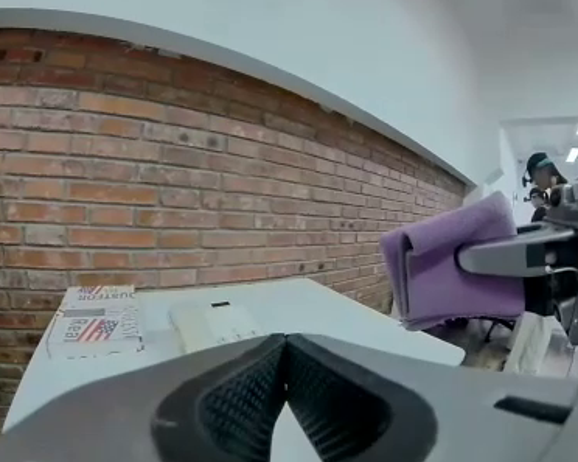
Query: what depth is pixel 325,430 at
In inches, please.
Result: Approximately 3.1 in
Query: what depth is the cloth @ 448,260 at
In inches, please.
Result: Approximately 7.7 in
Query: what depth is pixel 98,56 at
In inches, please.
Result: Approximately 16.7 in
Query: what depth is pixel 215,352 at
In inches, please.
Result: Approximately 3.5 in
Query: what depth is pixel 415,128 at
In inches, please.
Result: Approximately 42.8 in
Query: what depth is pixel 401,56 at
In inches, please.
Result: Approximately 37.9 in
